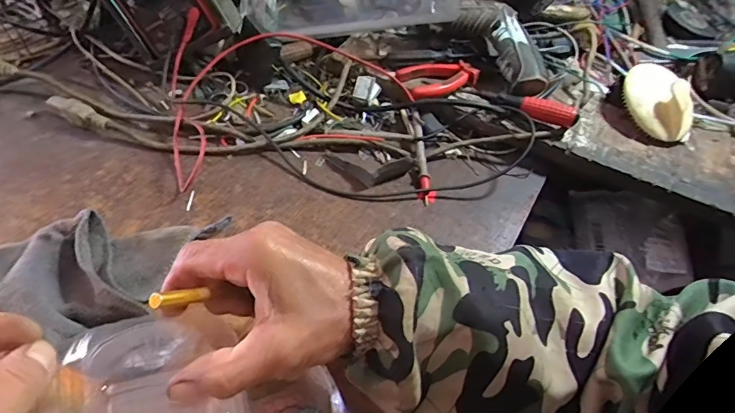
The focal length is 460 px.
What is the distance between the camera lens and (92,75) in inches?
21.06

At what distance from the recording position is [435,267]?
28.9 centimetres

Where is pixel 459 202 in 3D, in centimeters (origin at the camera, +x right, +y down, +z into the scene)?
(9.4, -0.5, 47.4)

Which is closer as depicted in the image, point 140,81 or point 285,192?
point 285,192

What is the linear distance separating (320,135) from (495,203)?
19.7cm

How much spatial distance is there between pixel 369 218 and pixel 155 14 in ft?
1.036

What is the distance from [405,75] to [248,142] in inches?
7.81

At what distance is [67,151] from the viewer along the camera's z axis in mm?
451

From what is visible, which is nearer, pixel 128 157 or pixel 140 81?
pixel 128 157

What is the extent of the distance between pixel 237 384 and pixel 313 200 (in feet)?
0.767

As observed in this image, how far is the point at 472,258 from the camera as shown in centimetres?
33.6

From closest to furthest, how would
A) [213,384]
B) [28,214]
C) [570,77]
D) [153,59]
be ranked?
[213,384], [28,214], [153,59], [570,77]

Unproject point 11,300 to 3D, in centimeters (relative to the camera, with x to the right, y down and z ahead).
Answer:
(-23.9, 6.3, 31.0)

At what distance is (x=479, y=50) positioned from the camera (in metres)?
0.564

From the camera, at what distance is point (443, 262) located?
29.1 cm

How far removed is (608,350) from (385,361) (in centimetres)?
16.2

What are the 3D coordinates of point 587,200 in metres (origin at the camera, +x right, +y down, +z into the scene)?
(0.314, -0.008, 0.659)

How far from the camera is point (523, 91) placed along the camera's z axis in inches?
20.52

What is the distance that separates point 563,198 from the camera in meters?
0.673

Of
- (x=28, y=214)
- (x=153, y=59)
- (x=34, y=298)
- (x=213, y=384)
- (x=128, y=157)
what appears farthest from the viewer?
(x=153, y=59)

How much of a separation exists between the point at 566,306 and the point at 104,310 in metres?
0.332

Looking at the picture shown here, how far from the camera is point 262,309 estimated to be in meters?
0.256

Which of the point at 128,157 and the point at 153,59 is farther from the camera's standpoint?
the point at 153,59
